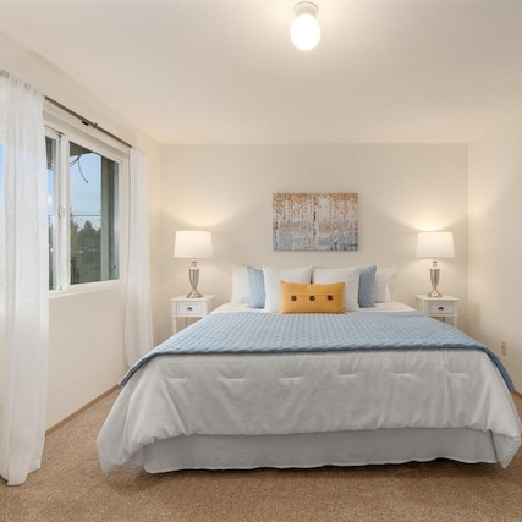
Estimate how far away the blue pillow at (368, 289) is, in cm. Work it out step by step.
Edges: (368, 266), (366, 307)
Actual size ≈ 38.1 cm
Size in the image = √((368 - 366)² + (307 - 266)²) = 41 px
Focal length ≈ 370 px
Distance = focal length · actual size / size in the image = 370 · 38.1 / 41 = 343.8 cm
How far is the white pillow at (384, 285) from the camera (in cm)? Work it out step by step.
Edges: (384, 268), (382, 303)
Actual size ≈ 34.4 cm
Size in the image = √((384 - 382)² + (303 - 268)²) = 35 px
Distance = focal length · actual size / size in the image = 370 · 34.4 / 35 = 363.7 cm
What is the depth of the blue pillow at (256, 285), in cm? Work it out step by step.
Edges: (255, 267), (257, 308)
Actual size ≈ 38.4 cm
Size in the image = √((257 - 255)² + (308 - 267)²) = 41 px
Distance = focal length · actual size / size in the image = 370 · 38.4 / 41 = 346.5 cm
